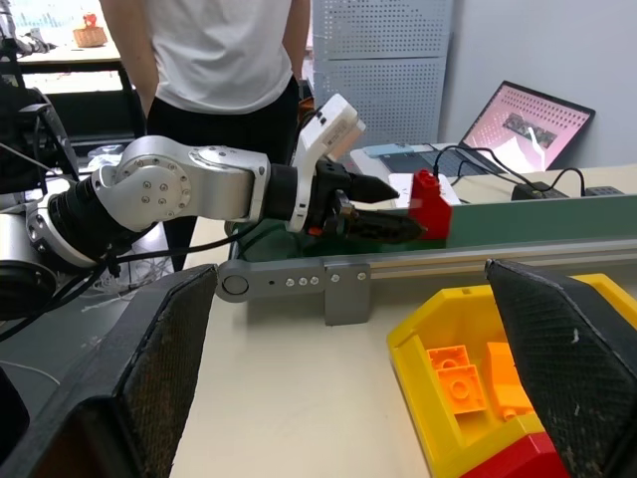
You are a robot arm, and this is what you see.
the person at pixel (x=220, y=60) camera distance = 84.1 cm
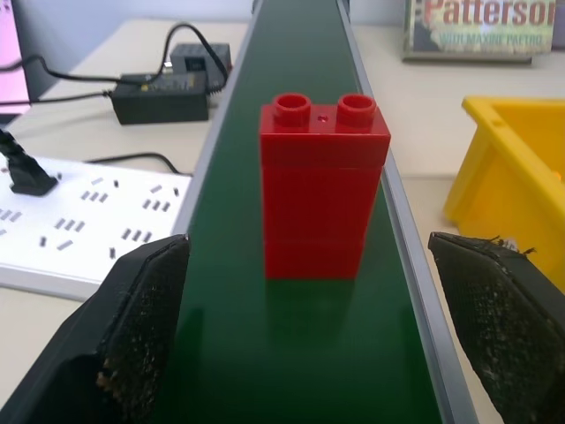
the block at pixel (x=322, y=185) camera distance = 9.6 cm
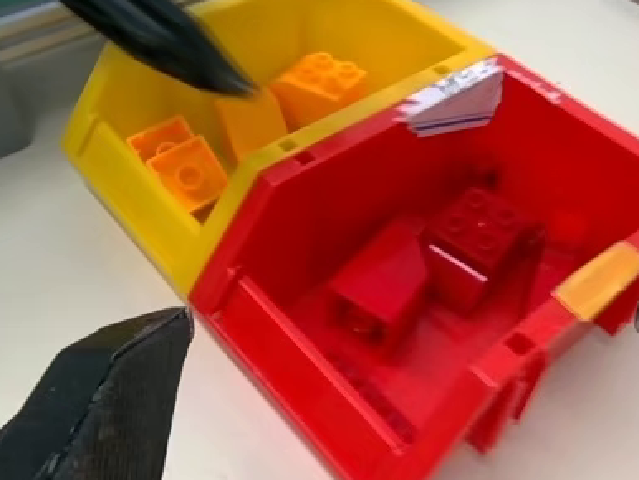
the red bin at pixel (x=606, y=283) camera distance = 21.7 cm
